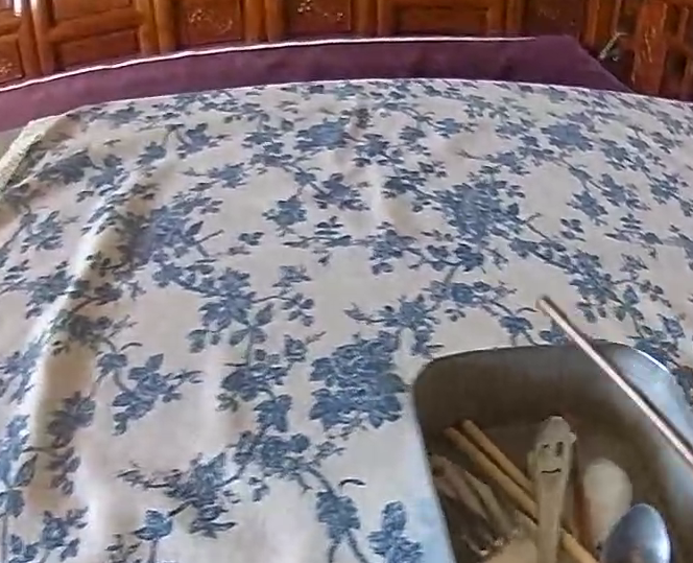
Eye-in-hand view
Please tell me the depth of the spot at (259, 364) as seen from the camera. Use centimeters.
34.6
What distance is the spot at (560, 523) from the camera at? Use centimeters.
23.4
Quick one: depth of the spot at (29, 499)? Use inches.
10.8
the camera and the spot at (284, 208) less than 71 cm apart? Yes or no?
Yes
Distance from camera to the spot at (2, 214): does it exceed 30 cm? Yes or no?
Yes
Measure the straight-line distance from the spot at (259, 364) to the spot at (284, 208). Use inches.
6.4
